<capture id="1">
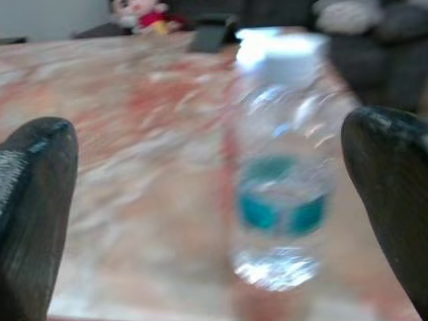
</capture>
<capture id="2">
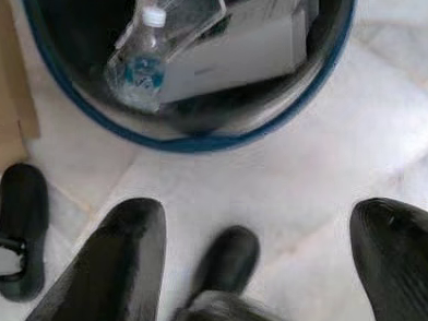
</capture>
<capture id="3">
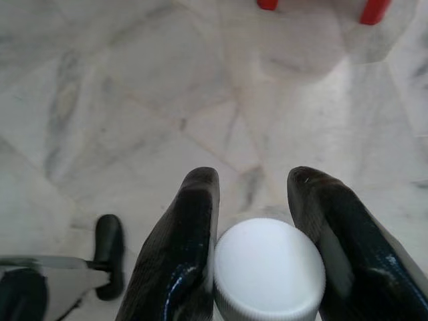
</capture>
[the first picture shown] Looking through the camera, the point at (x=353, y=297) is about 239 millimetres away.
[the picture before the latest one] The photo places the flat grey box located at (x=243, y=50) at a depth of 492 millimetres.
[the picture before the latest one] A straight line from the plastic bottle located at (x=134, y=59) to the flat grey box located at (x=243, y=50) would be 157 millimetres long.
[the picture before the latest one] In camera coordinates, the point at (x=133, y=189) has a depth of 651 millimetres.
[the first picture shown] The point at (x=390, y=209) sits 84 millimetres from the camera.
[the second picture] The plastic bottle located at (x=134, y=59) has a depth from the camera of 572 millimetres.
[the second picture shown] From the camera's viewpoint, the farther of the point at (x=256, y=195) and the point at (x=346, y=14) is the point at (x=256, y=195).
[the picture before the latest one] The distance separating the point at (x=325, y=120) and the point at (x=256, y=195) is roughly 155 millimetres.
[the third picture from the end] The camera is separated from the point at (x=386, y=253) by 89 millimetres.
